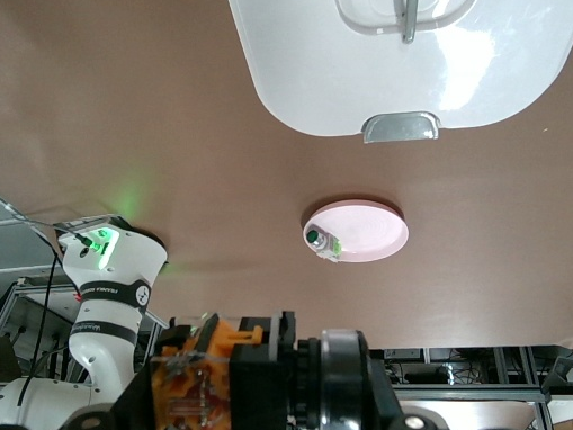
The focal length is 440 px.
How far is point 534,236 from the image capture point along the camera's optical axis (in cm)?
75.5

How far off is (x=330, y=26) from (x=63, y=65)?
1.281 ft

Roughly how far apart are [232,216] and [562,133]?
0.517 m

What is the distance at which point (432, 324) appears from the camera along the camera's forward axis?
1.103 m

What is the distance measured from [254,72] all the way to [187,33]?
0.193 meters

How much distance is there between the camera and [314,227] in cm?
76.3

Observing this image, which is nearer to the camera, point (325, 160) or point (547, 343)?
point (325, 160)

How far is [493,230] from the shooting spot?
0.746 metres

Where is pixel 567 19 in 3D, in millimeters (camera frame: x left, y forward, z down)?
(-186, 287, -129)

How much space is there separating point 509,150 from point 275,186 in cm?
34.4

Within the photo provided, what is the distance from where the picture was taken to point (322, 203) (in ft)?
2.387

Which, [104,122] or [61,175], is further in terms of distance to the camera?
[61,175]

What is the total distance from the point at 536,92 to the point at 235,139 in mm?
391

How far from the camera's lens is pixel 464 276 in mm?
887

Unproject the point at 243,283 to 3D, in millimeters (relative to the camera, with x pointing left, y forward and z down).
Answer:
(98, 999, 156)

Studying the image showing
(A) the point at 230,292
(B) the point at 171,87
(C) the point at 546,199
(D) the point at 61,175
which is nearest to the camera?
(B) the point at 171,87

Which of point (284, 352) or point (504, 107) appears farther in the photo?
point (504, 107)

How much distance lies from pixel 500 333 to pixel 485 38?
39.70 inches

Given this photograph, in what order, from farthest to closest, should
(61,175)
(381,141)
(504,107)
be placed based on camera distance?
(61,175) > (381,141) > (504,107)

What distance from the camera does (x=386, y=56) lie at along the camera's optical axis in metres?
0.322

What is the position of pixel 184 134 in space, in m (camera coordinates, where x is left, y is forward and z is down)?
(0.145, 0.623, -0.114)

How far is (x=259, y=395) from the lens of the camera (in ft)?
0.410

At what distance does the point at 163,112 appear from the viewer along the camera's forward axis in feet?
1.941
